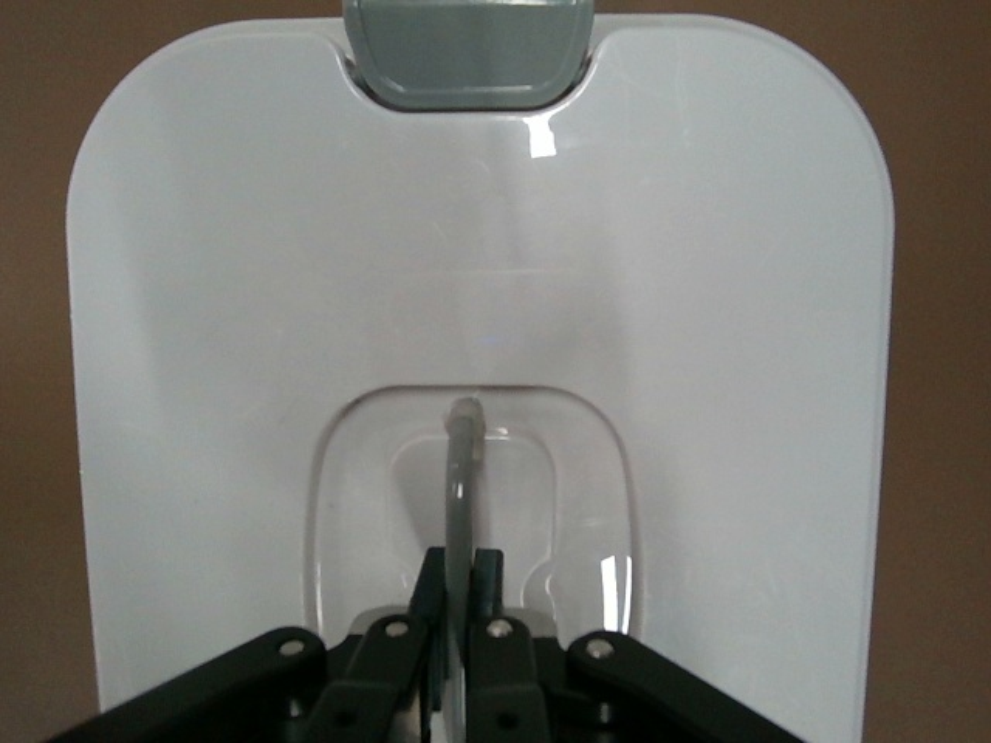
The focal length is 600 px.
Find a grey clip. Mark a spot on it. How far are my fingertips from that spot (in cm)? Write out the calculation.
Where the fingertips would meet: at (462, 604), depth ~ 16.4 cm
Grey clip: at (428, 54), depth ~ 14.8 cm
Ahead = object depth - fingertip depth = 14.8 - 16.4 = -1.6 cm
Right of the fingertips ~ -0.8 cm
Down from the fingertips ~ -14.3 cm
Straight-line distance = sqrt(ahead**2 + right**2 + down**2) = sqrt((-1.6)**2 + (-0.8)**2 + (-14.3)**2) = 14.4 cm
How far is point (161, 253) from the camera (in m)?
0.163
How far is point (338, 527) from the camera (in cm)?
17.4
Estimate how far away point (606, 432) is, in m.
0.167
